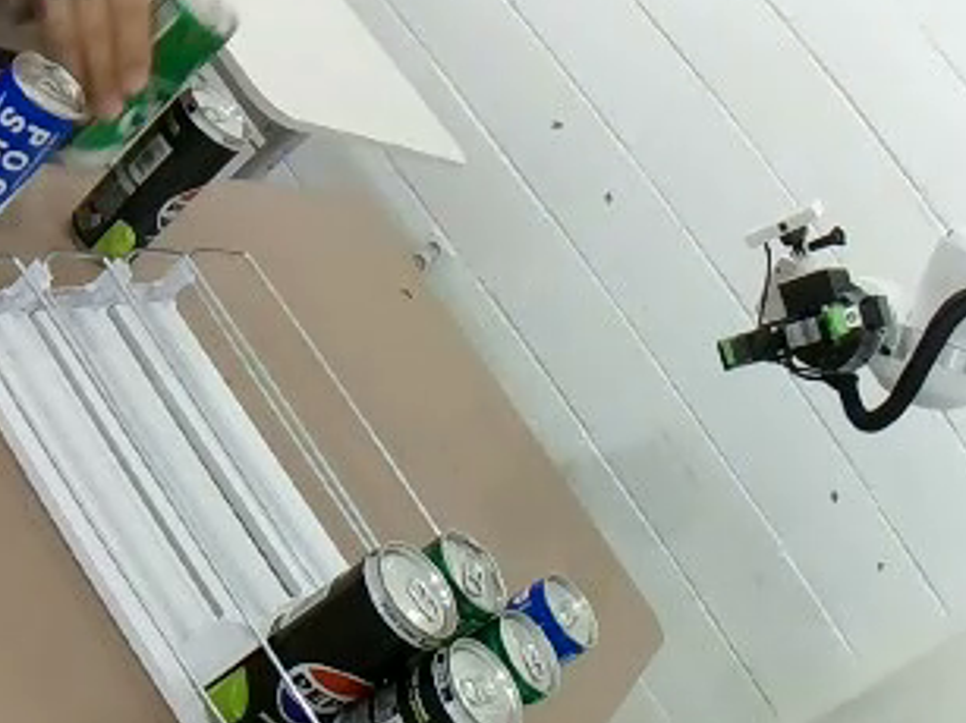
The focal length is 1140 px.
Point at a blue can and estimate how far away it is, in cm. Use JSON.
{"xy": [561, 611], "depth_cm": 67.0}
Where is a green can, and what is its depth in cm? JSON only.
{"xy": [190, 14], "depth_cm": 65.5}
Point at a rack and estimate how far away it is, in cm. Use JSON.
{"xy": [184, 517], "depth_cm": 66.8}
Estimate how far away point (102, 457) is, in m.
0.641
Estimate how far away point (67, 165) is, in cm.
77.5
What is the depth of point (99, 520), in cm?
61.1
